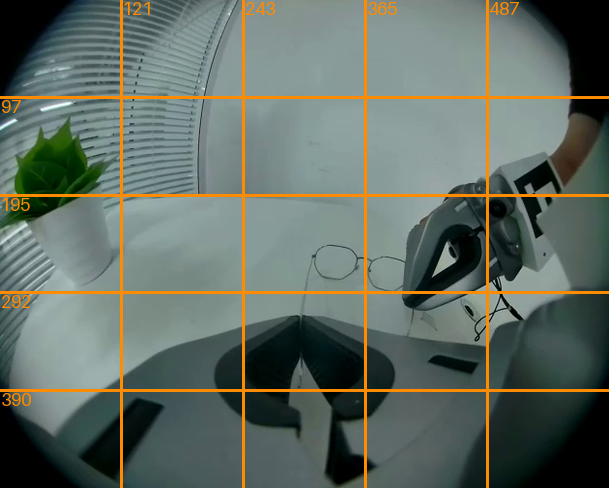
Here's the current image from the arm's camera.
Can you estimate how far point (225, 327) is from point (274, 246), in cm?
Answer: 14.0 cm
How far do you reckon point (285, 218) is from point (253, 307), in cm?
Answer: 22.6 cm
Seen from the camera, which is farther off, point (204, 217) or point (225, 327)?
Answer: Point (204, 217)
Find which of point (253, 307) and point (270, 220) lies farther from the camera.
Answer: Point (270, 220)
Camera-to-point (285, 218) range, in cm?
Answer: 32.6 cm
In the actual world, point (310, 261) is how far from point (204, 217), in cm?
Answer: 22.3 cm
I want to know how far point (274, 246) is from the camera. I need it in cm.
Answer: 23.0 cm
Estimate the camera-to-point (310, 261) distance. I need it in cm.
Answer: 22.0 cm
